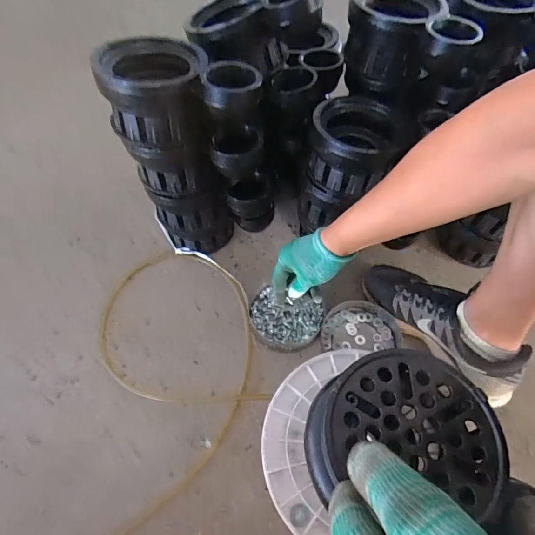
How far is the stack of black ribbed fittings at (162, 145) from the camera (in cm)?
62.0
